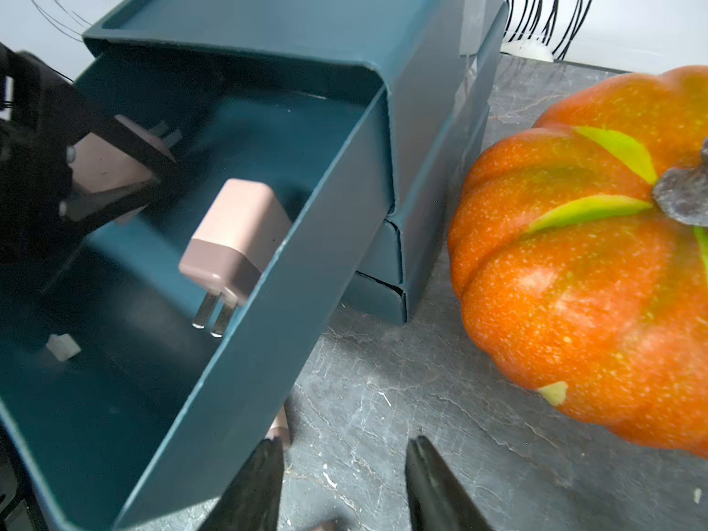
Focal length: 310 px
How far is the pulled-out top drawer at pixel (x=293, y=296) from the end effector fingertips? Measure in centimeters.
4.9 cm

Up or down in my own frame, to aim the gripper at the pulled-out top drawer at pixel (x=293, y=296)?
up

